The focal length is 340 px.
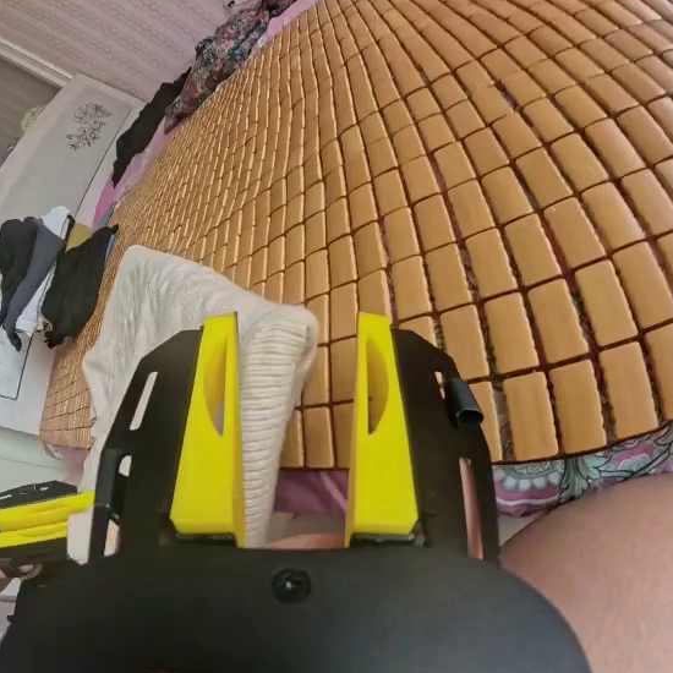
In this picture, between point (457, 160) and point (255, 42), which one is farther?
point (255, 42)

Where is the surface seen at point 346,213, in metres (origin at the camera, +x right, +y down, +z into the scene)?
(0.009, -0.093, 0.251)

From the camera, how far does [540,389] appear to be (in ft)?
0.47

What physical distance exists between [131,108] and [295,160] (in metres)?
1.93

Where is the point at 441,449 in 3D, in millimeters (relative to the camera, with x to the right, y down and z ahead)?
(24, 26, 75)

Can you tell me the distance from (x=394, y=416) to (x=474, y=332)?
0.347ft

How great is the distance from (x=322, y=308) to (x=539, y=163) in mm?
168

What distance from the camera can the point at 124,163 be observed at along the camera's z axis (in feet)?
4.02

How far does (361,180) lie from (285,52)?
456mm

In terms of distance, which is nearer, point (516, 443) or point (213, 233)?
point (516, 443)

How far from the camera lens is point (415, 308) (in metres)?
0.19

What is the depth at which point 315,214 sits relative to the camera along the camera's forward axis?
277 mm

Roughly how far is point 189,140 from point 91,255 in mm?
406

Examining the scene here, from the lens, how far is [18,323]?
2.046 feet

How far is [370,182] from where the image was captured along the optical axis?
0.808ft

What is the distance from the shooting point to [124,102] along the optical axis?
1422mm

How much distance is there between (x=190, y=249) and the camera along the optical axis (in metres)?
0.43

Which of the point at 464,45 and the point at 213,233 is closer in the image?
the point at 464,45

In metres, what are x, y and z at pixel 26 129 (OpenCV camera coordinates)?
(-1.595, -1.078, 1.095)

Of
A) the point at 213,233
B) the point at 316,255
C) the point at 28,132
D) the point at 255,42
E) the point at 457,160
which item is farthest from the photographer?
the point at 28,132

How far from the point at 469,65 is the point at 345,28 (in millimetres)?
283

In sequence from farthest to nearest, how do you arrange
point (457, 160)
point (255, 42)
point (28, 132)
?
point (28, 132), point (255, 42), point (457, 160)

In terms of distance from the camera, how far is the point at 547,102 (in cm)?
16.6
